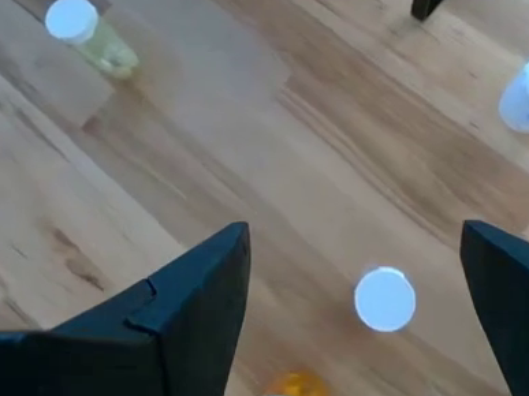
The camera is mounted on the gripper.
Question: If the camera image were accidentally flipped horizontally twice, which side of the gripper would the bottle at [75, 25] be on, left or right?
a. left b. right
Answer: a

Question: Approaching the bottle at [75, 25] to sweep it apart from the white cap at [383, 292]: come at it from the right or left, in camera terms?
a. right b. left
Answer: a

Question: Would turning the camera to the left make the white cap at [383, 292] drift toward the edge of the frame?
a. no b. yes
Answer: b

